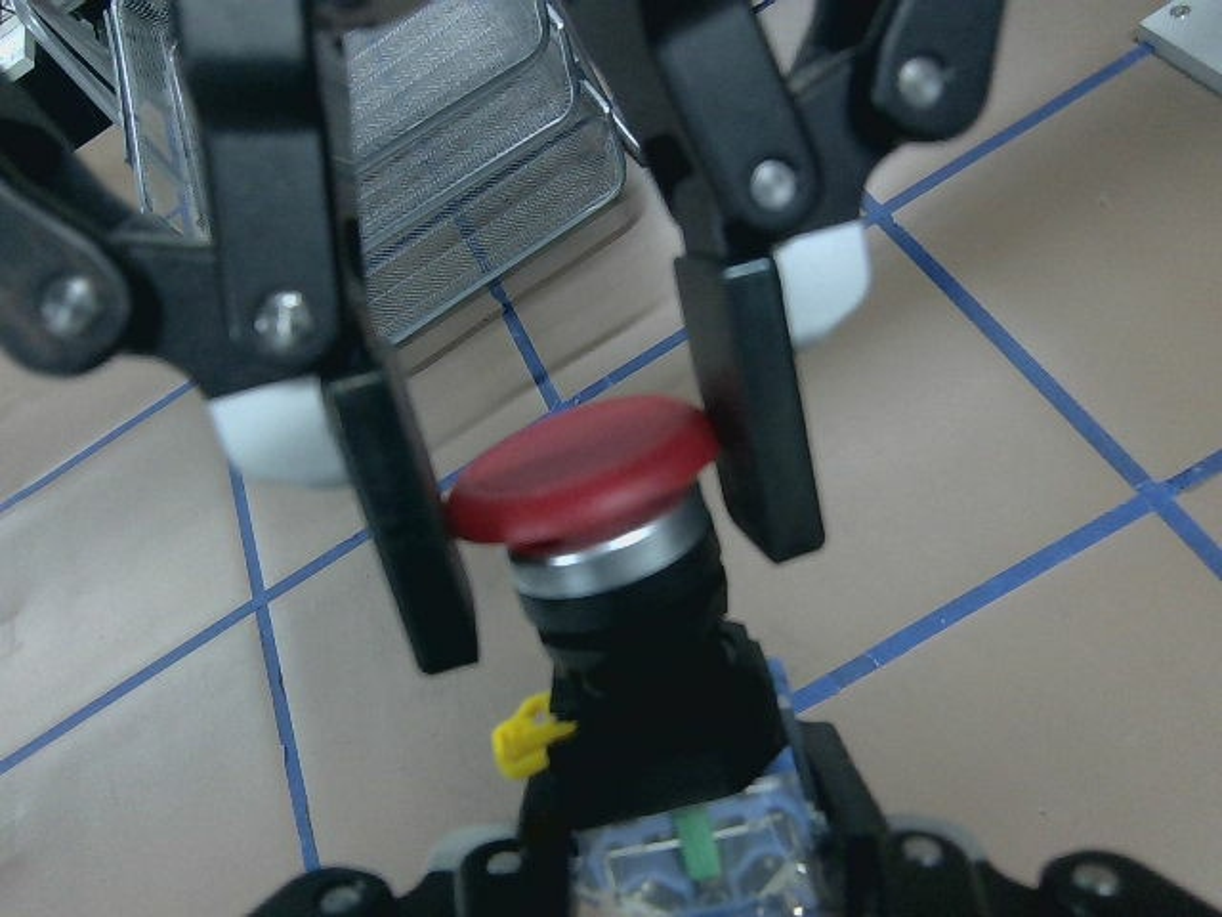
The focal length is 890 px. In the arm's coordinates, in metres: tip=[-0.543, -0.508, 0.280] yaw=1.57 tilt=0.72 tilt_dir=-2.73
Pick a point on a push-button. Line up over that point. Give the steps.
Push-button: at (581, 469)
Where the gripper would land: (685, 779)
Offset right in the image ~ 0.008 m (as if seen from straight overhead; perspective puts the point's pixel left of the landing spot)
Offset up in the image ~ 0.026 m
Image right, in the arm's axes = (cos(yaw), sin(yaw)) = (cos(1.57), sin(1.57)) = (0.001, 1.000)
Image up, in the arm's axes = (-sin(yaw), cos(yaw)) = (-1.000, 0.001)
Move = offset right * image right + offset up * image up = 0.008 * (0.001, 1.000) + 0.026 * (-1.000, 0.001) = (-0.026, 0.008) m
Goal = tip + move = (-0.543, -0.508) + (-0.026, 0.008) = (-0.569, -0.500) m
Length of the move = sqrt((-0.026)**2 + 0.008**2) = 0.027 m
Lined up to begin with (within 0.02 m)? 0.027 >= 0.02, so no
